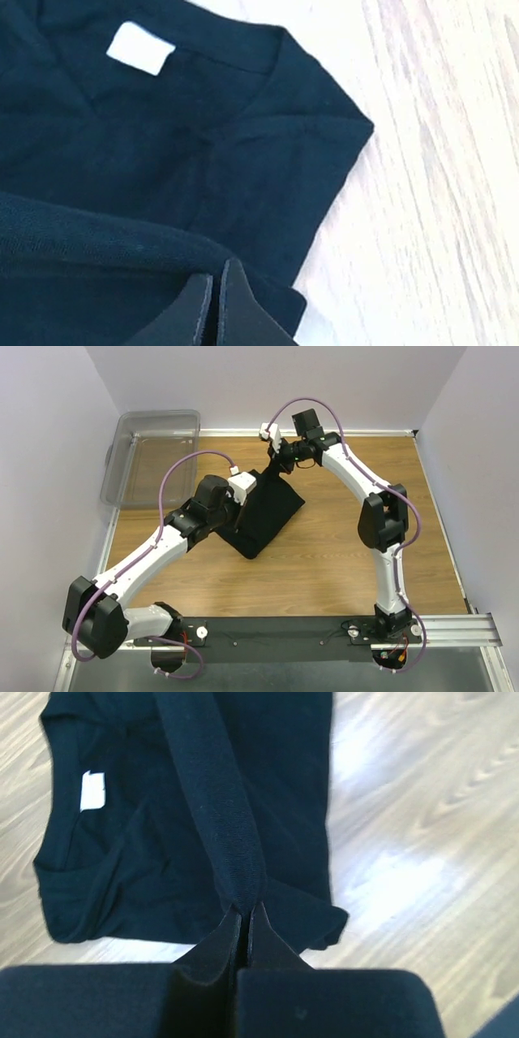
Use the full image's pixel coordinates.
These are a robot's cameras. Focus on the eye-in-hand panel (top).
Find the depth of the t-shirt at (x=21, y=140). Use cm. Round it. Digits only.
28

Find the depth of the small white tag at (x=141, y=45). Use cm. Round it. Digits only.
30

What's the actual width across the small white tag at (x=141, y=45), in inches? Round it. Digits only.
1

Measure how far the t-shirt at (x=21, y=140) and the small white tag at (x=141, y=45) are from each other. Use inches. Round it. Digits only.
3

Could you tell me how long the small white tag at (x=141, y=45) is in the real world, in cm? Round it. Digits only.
3

